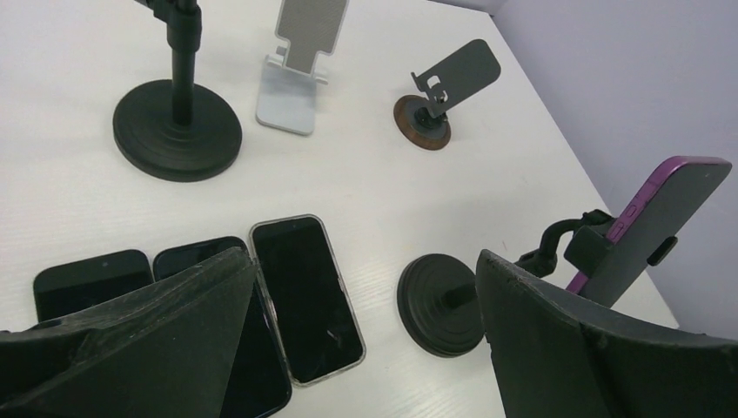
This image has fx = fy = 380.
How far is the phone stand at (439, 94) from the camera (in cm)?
46.3
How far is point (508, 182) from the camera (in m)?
0.58
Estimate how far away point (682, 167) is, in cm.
19.3
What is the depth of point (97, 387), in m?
0.07
